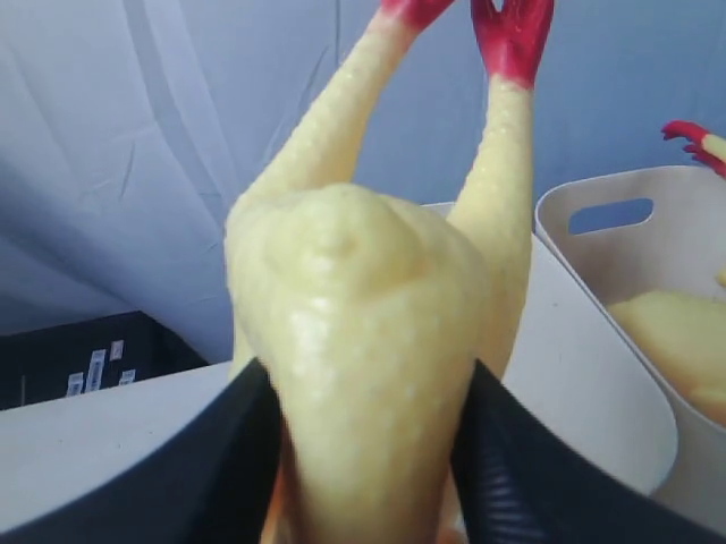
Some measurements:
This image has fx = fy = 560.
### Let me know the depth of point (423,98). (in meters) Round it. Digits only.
0.54

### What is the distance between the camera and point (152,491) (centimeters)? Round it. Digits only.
7

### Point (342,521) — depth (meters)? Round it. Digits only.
0.09

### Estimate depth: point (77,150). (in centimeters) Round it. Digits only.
53

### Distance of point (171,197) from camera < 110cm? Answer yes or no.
Yes.

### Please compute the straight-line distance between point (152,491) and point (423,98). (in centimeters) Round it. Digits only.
51

